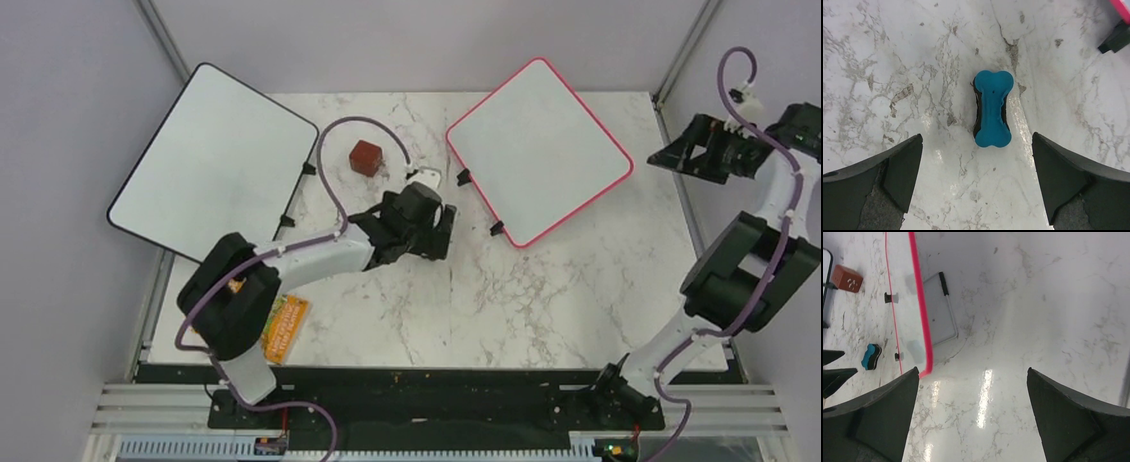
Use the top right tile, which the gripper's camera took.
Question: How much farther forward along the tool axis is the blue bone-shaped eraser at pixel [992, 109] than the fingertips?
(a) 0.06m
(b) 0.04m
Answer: b

